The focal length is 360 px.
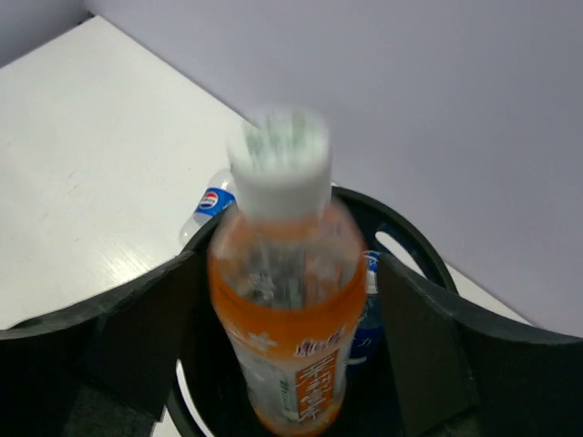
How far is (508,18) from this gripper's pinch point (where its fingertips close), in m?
0.244

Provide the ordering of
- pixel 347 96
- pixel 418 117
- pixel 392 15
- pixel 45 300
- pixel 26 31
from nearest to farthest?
1. pixel 392 15
2. pixel 418 117
3. pixel 347 96
4. pixel 45 300
5. pixel 26 31

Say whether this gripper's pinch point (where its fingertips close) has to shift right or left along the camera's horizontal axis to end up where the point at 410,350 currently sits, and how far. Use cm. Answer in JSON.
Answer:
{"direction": "right", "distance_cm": 3.7}

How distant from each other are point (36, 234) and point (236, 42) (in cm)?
38.0

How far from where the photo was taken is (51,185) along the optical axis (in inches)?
20.67

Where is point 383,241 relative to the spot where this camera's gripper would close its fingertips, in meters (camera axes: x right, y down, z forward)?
(0.073, 0.002, 0.140)

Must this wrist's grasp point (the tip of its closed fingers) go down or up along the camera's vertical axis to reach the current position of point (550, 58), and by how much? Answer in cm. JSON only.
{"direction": "up", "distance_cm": 13.1}

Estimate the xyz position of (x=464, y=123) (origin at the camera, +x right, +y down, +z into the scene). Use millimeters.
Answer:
(154, -87, 333)

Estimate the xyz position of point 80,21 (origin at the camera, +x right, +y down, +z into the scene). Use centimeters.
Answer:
(-44.5, -39.5, 71.8)

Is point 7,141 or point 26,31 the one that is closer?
point 7,141

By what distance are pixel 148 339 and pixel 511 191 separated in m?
0.361

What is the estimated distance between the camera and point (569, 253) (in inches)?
14.06

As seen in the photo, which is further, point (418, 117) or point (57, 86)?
point (57, 86)

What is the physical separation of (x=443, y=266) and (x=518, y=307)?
0.304m

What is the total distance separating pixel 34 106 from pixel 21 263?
0.926 feet

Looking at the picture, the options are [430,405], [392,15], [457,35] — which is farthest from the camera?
[392,15]

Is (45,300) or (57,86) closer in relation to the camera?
(45,300)

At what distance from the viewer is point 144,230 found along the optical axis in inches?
19.76

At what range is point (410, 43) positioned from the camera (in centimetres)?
31.3

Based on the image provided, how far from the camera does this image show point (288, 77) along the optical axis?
0.454 metres

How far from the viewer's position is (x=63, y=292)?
45.7 cm

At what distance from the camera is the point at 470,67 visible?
293 millimetres

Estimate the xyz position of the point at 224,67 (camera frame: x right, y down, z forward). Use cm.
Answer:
(-11.3, -22.3, 53.5)

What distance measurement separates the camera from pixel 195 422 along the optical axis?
0.646 feet

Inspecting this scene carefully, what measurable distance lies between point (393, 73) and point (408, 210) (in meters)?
0.197

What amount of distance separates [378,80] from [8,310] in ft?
1.710

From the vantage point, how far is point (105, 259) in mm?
480
